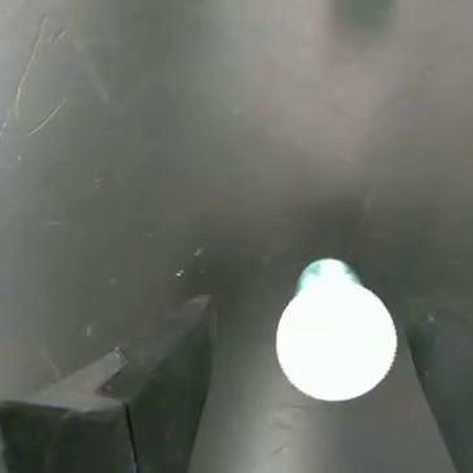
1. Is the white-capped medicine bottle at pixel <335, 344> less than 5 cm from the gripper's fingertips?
Yep
